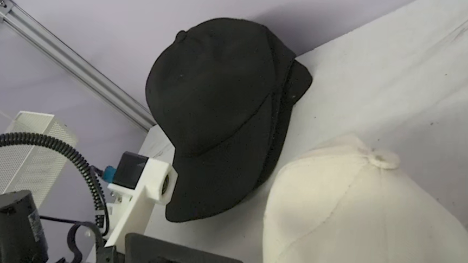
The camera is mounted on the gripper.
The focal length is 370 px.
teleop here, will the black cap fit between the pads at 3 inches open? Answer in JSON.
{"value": false}
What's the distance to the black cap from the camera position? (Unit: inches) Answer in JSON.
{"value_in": 15.2}
